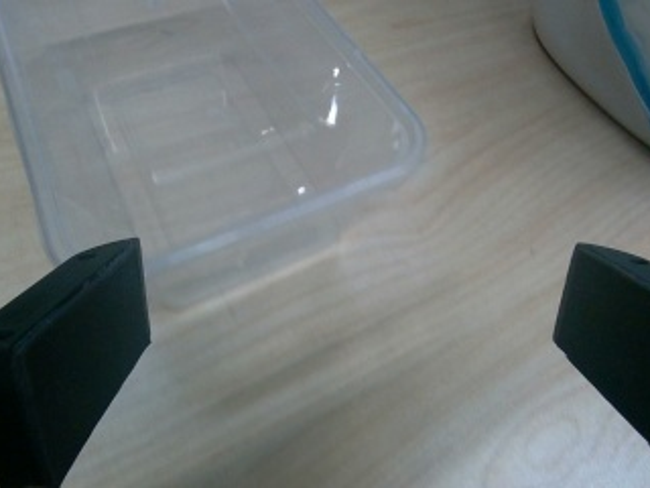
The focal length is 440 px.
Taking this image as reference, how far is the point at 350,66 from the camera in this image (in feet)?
0.835

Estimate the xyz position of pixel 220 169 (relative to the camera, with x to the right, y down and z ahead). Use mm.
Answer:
(-50, -35, 209)

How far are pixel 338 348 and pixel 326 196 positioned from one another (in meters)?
0.073

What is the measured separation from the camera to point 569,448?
0.162 m

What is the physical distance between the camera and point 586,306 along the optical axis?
86 millimetres

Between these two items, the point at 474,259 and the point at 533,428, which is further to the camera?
the point at 474,259

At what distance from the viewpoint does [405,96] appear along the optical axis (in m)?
0.246

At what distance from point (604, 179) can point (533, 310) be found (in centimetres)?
9.1

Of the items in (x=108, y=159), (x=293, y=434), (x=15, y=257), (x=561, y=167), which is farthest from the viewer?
(x=561, y=167)

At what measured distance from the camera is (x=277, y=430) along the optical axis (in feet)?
0.508

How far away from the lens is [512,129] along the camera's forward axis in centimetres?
24.0

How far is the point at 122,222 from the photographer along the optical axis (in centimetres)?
19.0

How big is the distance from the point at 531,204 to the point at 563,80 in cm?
10.1

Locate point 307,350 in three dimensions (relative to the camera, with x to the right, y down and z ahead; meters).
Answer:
(-0.007, 0.041, 0.170)

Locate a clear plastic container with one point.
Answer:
(208, 133)

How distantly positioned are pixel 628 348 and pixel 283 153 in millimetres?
170

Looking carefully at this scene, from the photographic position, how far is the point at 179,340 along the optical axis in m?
0.167

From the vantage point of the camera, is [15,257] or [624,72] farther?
[624,72]
